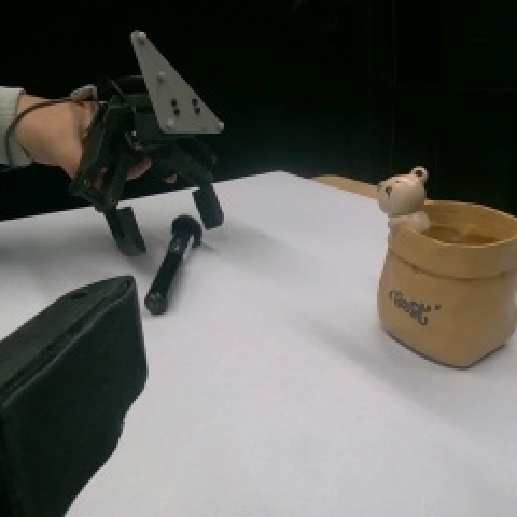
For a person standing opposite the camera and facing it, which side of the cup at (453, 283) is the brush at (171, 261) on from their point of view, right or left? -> right
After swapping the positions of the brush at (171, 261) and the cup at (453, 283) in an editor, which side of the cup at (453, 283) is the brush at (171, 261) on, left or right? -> right
